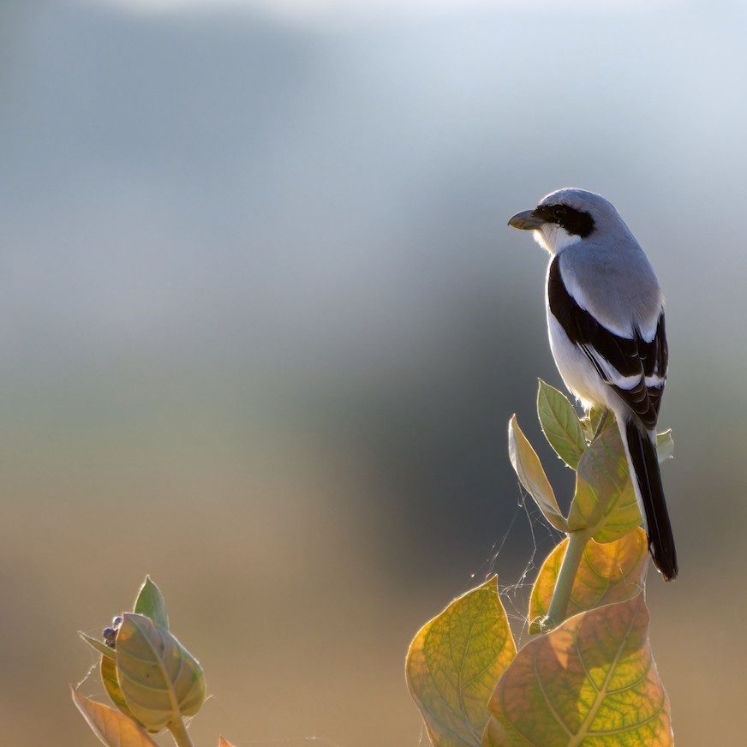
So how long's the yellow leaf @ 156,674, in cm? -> Around 6.4 cm long.
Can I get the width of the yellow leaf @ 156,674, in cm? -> I'd estimate 4.1 cm.
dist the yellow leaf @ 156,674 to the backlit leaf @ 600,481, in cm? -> approx 26.4 cm
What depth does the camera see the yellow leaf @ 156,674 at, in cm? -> The yellow leaf @ 156,674 sits about 77.0 cm away.
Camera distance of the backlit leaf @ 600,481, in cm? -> The backlit leaf @ 600,481 sits about 82.8 cm away.
